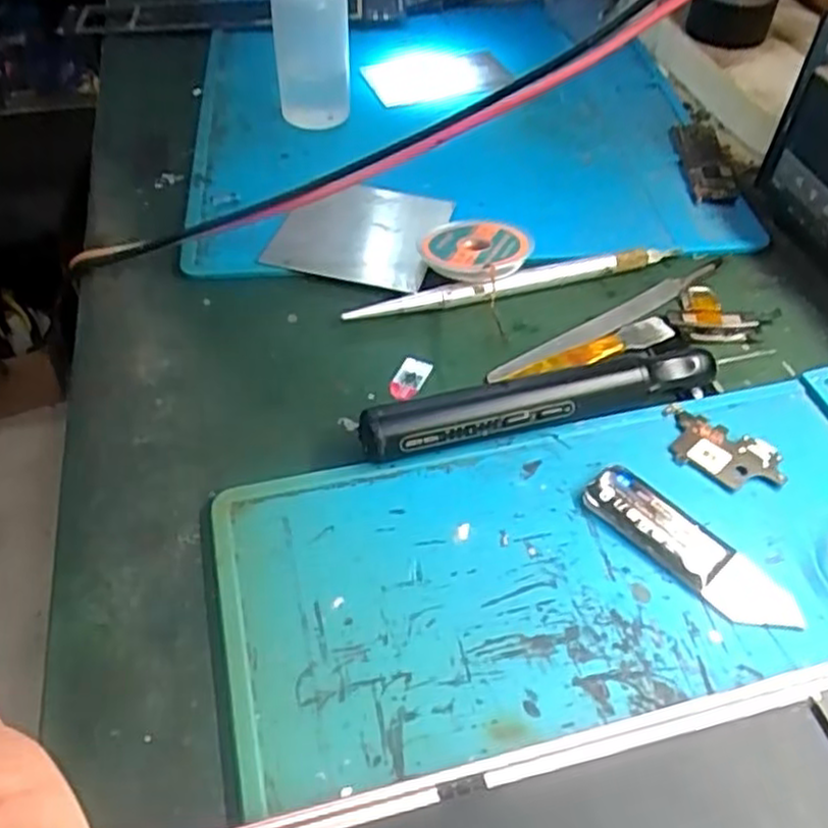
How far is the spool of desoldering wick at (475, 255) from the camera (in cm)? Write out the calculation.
Opposite edges: (418, 250), (532, 250)
Real size across the line of sight ≈ 4.5 cm
Apparent size = 532 − 418 = 114 px
Focal length ≈ 770 px
Distance from the camera = focal length × real size ÷ apparent size = 770 × 4.5 ÷ 114 = 30.4 cm
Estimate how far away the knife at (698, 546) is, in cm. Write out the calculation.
Opposite edges: (598, 474), (798, 630)
Real size across the line of sight ≈ 7.4 cm
Apparent size = √((798 − 598)² + (630 − 474)²) = 254 px
Distance from the camera = focal length × real size ÷ apparent size = 770 × 7.4 ÷ 254 = 22.4 cm
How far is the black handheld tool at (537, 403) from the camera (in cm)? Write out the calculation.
Opposite edges: (359, 437), (716, 365)
Real size across the line of sight ≈ 12.1 cm
Apparent size = √((716 − 359)² + (437 − 365)²) = 364 px
Distance from the camera = focal length × real size ÷ apparent size = 770 × 12.1 ÷ 364 = 25.6 cm
